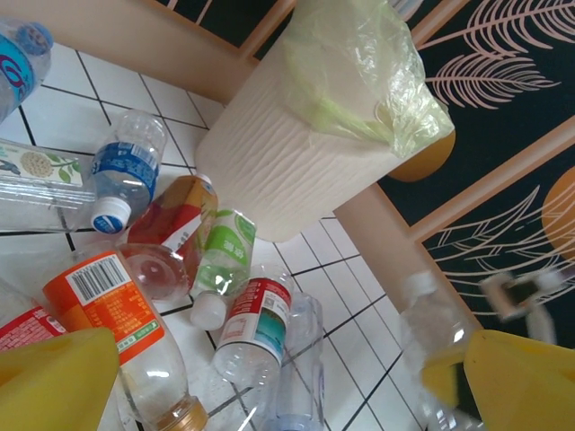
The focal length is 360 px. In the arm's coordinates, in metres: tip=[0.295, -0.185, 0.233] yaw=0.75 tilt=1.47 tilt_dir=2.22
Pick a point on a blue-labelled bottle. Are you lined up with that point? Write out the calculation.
Blue-labelled bottle: at (127, 163)
Going straight down, the gripper lands: below the image
Error right in the image ≈ -0.066 m
Error up in the image ≈ 0.249 m
Image right, in the arm's axes = (cos(yaw), sin(yaw)) = (cos(0.75), sin(0.75)) = (0.732, 0.682)
Image up, in the arm's axes = (-sin(yaw), cos(yaw)) = (-0.682, 0.732)
Move = error right * image right + error up * image up = -0.066 * (0.732, 0.682) + 0.249 * (-0.682, 0.732) = (-0.218, 0.137) m
Target = tip + move = (0.295, -0.185) + (-0.218, 0.137) = (0.077, -0.048) m
Distance to move = sqrt((-0.218)^2 + 0.137^2) = 0.257 m
Lined up (within 0.02 m)? 0.257 >= 0.02, so no
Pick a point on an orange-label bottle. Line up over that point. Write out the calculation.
Orange-label bottle: at (94, 294)
Going straight down, the gripper lands: below the image
Error right in the image ≈ -0.030 m
Error up in the image ≈ 0.111 m
Image right, in the arm's axes = (cos(yaw), sin(yaw)) = (cos(0.75), sin(0.75)) = (0.732, 0.682)
Image up, in the arm's axes = (-sin(yaw), cos(yaw)) = (-0.682, 0.732)
Move = error right * image right + error up * image up = -0.030 * (0.732, 0.682) + 0.111 * (-0.682, 0.732) = (-0.098, 0.061) m
Target = tip + move = (0.295, -0.185) + (-0.098, 0.061) = (0.197, -0.124) m
Distance to move = sqrt((-0.098)^2 + 0.061^2) = 0.115 m
Lined up to begin with (within 0.02 m)? 0.115 >= 0.02, so no
